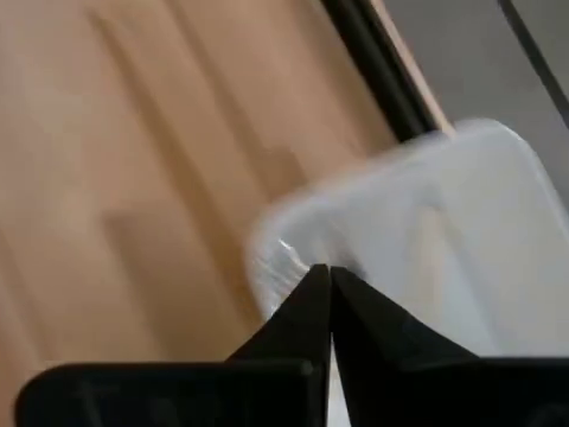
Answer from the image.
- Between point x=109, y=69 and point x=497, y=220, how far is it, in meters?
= 0.224
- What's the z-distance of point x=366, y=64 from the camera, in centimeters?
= 24.6
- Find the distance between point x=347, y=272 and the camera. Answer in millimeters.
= 99
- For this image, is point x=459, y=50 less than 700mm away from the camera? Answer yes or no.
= no
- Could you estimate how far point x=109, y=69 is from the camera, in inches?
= 8.5
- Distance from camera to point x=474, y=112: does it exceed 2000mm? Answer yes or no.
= no
